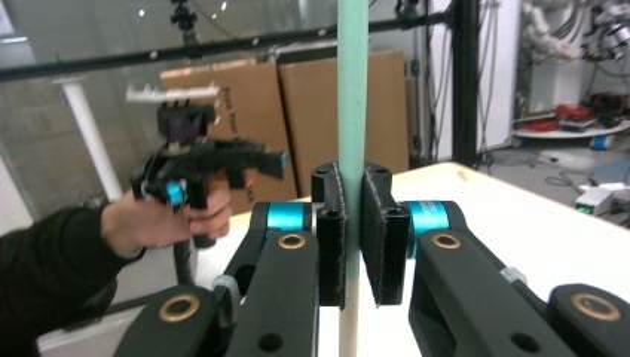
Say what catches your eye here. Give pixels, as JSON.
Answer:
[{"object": "handle", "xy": [352, 89]}]

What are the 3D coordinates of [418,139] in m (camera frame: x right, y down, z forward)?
(0.706, -0.265, 2.220)

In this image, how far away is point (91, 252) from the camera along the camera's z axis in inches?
14.04

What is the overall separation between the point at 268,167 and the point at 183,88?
1692 millimetres

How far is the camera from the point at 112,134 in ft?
8.295

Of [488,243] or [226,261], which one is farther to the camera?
[226,261]

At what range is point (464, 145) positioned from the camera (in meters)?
1.429

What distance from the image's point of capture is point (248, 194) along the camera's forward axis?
78.86 inches

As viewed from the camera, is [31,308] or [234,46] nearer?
[31,308]

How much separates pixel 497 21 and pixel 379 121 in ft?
3.288

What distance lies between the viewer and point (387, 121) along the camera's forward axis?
2.044 m

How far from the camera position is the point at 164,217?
0.353 meters

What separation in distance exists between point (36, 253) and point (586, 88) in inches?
143.37

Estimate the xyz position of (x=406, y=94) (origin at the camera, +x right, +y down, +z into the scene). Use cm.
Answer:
(61.2, -56.0, 217.5)

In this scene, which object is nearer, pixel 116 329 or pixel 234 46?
pixel 234 46

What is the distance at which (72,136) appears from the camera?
2002mm

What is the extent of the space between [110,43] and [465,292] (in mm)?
2887

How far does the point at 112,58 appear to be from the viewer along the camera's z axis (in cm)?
104.6
